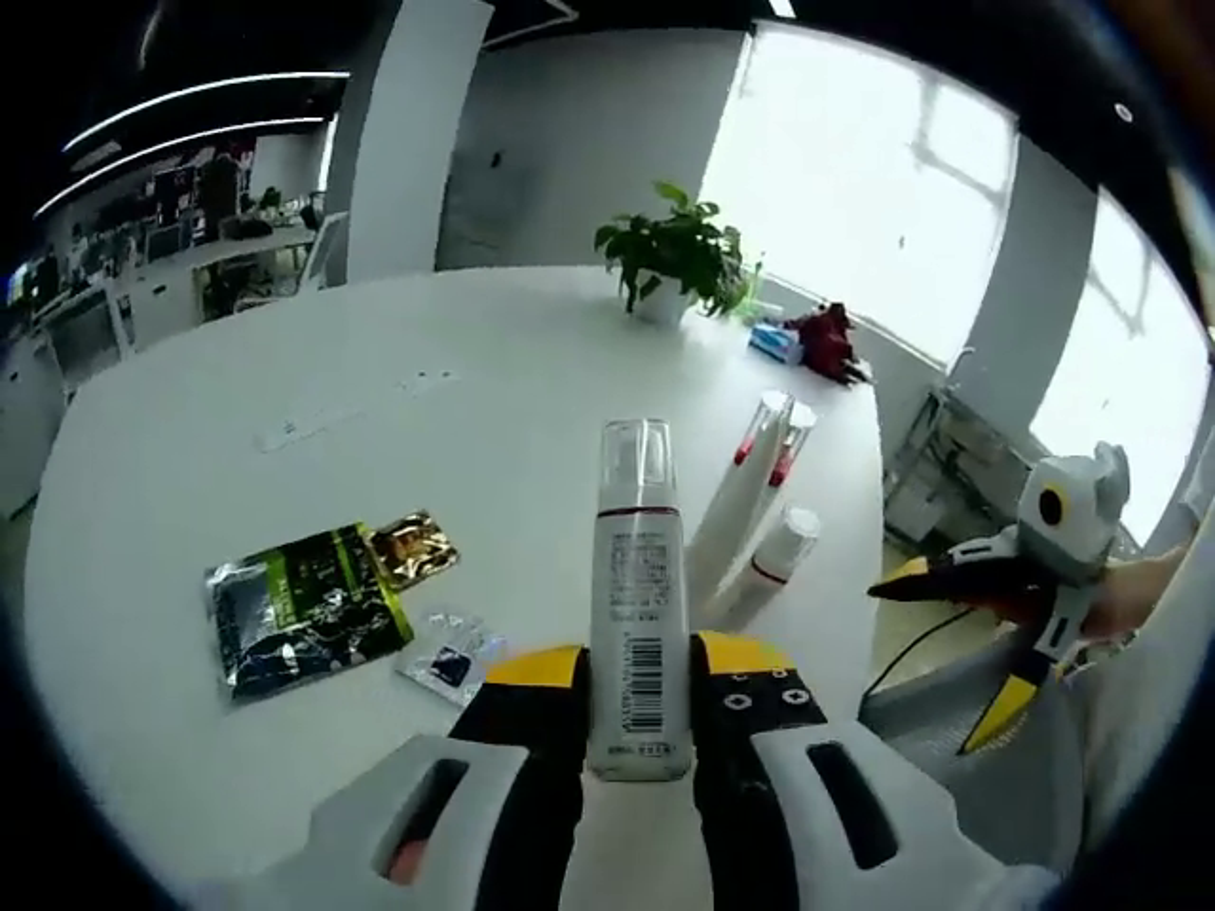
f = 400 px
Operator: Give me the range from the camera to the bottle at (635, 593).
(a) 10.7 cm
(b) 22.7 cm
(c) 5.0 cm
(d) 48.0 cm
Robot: a
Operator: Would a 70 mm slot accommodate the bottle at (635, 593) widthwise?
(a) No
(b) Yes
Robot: b
